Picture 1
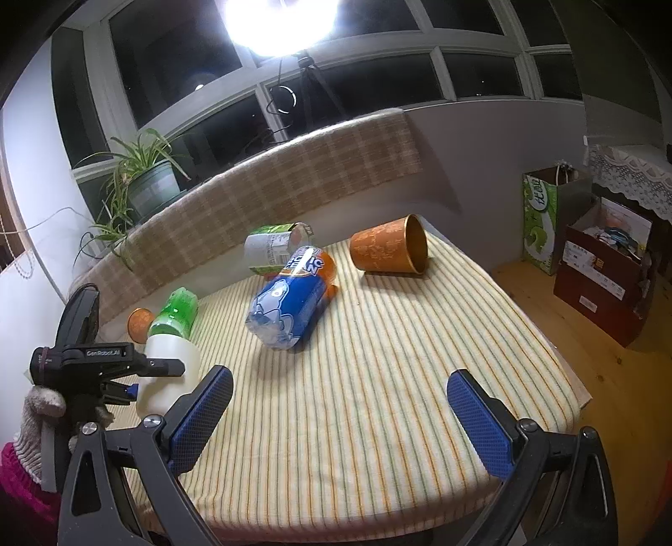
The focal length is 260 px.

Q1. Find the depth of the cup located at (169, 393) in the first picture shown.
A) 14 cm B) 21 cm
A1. B

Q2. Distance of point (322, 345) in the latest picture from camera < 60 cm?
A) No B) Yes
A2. B

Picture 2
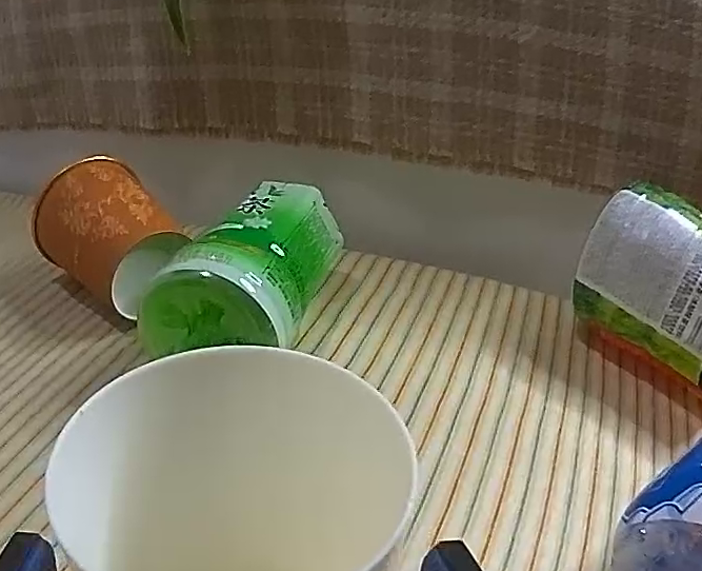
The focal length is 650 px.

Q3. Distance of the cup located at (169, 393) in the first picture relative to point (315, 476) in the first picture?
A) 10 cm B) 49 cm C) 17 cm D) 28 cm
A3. C

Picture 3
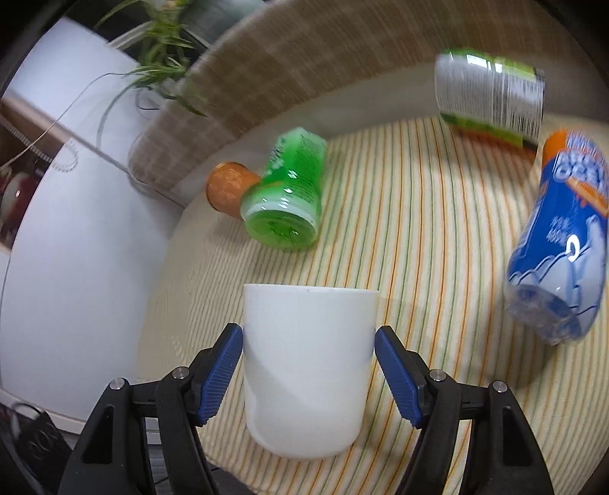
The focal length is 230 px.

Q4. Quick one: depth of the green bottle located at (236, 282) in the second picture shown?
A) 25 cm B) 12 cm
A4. A

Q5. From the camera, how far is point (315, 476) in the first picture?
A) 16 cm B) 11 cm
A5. A

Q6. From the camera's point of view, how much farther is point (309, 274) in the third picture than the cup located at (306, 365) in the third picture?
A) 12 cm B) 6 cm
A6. A

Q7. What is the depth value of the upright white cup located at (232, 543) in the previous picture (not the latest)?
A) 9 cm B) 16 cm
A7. B

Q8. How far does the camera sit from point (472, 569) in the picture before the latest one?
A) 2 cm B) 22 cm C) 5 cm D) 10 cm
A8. D

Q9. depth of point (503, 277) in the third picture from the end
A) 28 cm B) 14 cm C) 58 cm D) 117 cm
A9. C

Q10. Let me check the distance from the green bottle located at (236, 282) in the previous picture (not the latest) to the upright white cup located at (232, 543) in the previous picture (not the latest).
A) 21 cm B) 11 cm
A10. B

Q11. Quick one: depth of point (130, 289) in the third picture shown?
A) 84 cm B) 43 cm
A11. B

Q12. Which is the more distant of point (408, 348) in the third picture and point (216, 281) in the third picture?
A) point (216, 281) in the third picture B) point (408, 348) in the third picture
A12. A

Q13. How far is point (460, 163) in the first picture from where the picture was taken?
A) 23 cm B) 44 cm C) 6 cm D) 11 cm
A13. B

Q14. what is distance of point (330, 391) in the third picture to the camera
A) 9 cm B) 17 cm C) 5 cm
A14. A

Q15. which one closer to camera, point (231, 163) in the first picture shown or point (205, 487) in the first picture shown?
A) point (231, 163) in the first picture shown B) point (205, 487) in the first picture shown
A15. B

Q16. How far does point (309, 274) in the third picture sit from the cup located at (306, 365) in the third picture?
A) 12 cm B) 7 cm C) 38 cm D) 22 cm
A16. A

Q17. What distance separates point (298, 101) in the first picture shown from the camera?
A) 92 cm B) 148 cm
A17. A

